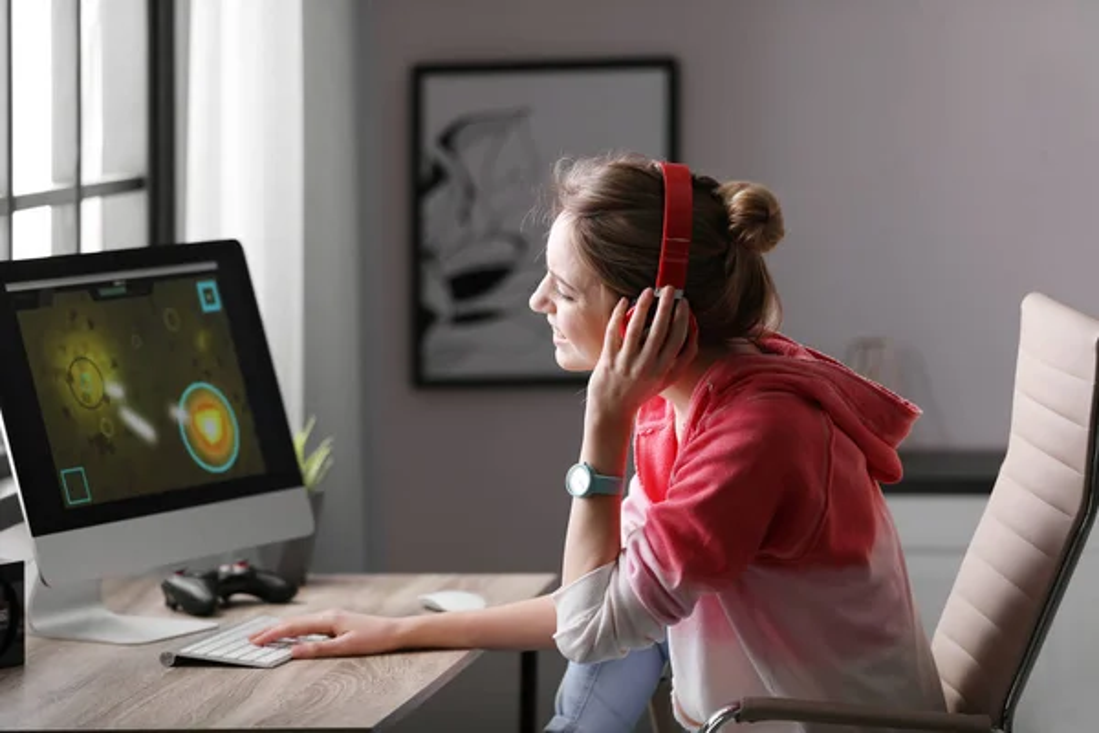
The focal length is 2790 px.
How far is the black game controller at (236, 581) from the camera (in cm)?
406.5
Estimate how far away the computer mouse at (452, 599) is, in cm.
407.1
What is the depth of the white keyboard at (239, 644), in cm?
364.2
